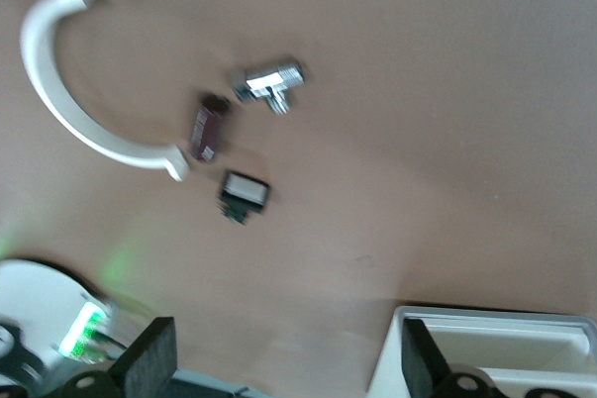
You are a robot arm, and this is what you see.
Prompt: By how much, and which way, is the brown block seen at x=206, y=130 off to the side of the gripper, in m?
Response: About 0.088 meters left.

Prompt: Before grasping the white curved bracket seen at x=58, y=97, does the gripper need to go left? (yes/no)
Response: yes

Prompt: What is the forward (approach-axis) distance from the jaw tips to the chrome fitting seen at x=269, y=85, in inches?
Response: Approx. 6.7 inches.

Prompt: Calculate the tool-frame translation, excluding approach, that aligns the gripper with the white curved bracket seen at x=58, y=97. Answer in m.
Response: The gripper should go 0.227 meters left and 0.135 meters up.

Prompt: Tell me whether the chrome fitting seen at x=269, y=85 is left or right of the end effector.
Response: The answer is left.

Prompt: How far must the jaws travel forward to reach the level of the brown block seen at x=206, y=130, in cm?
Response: I'd say 19.6 centimeters.

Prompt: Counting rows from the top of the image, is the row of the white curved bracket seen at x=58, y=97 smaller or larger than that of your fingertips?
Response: The row number is smaller for the white curved bracket seen at x=58, y=97.

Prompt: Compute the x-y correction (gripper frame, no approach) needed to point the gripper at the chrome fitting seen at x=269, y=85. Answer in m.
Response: In the gripper's own frame, pointing the fingers straight at the chrome fitting seen at x=269, y=85 calls for a shift of 0.026 meters left and 0.139 meters up.

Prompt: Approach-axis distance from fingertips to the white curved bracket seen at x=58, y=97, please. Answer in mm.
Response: Approximately 202 millimeters.

